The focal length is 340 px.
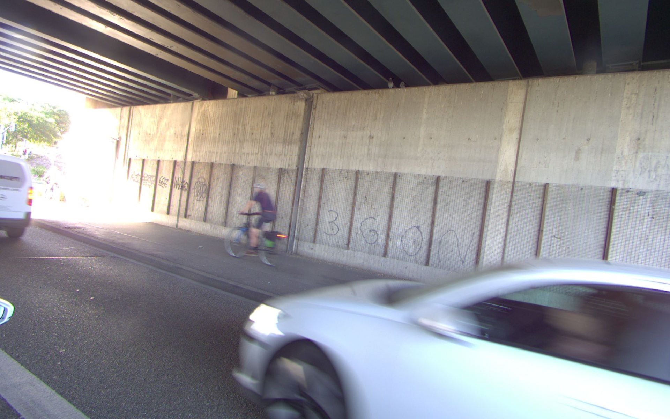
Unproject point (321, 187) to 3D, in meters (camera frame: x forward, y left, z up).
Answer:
(9.47, 0.41, 0.84)

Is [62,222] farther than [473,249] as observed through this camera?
Yes

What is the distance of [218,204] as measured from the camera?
38.2ft

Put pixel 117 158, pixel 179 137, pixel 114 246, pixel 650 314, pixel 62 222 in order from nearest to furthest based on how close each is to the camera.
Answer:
pixel 650 314, pixel 114 246, pixel 62 222, pixel 179 137, pixel 117 158

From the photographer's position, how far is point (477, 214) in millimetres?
7407

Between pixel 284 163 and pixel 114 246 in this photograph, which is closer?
pixel 114 246

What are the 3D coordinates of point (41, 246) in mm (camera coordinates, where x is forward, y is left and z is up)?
(7556, 6488, -588)

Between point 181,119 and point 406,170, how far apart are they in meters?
9.24

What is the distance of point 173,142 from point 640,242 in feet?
45.8

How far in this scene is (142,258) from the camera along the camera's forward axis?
7.46m

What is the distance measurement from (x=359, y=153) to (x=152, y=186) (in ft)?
30.3

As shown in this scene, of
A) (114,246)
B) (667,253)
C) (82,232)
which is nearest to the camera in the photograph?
(667,253)

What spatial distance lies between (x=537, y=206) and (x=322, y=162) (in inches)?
208

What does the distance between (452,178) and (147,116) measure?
497 inches

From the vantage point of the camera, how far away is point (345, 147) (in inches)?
362

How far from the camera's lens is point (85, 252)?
25.0 ft

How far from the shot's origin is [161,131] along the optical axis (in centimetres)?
1364

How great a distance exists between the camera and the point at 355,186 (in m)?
9.00

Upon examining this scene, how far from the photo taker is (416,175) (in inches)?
321

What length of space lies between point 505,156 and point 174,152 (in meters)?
11.4

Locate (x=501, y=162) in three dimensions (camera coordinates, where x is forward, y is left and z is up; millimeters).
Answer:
(7261, -3487, 1147)

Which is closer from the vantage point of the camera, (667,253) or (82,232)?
(667,253)

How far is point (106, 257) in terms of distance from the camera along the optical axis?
294 inches
